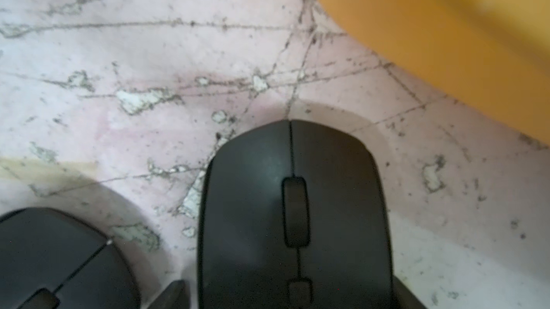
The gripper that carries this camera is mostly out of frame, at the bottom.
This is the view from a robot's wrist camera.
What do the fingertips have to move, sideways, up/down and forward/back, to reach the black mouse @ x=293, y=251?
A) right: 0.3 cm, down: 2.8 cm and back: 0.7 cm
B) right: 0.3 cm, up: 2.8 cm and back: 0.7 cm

B

